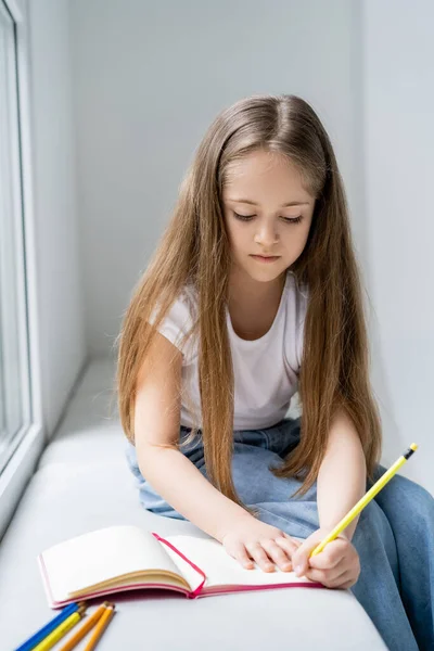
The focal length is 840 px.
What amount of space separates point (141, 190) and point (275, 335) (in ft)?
4.64

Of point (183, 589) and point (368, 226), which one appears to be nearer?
point (183, 589)

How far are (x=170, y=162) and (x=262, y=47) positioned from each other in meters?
0.44

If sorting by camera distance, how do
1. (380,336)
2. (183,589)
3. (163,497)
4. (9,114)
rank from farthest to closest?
(380,336) > (9,114) > (163,497) > (183,589)

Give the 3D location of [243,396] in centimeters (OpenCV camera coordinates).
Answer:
(4, 11, 127)

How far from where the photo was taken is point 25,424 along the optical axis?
163 centimetres

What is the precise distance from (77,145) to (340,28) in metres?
0.87

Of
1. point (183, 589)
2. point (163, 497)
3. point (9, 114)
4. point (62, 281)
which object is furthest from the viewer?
point (62, 281)

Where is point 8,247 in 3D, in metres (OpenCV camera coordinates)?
(-0.39, -0.15, 1.58)

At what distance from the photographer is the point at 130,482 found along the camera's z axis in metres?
1.36

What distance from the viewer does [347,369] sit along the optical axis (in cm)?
123

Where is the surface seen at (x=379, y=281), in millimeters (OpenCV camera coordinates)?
(461, -125, 2375)

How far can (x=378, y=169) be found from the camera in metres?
2.42

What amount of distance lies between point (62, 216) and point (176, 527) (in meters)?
1.13

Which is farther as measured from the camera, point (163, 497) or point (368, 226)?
point (368, 226)

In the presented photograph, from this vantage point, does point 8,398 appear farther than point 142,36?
No

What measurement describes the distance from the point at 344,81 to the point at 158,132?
0.59 metres

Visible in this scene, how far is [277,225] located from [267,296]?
0.68ft

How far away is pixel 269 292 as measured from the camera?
49.6 inches

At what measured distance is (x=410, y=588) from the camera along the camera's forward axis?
43.4 inches

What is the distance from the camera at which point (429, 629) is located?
107 centimetres

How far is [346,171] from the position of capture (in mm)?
2533

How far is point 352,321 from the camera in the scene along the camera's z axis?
1.24m
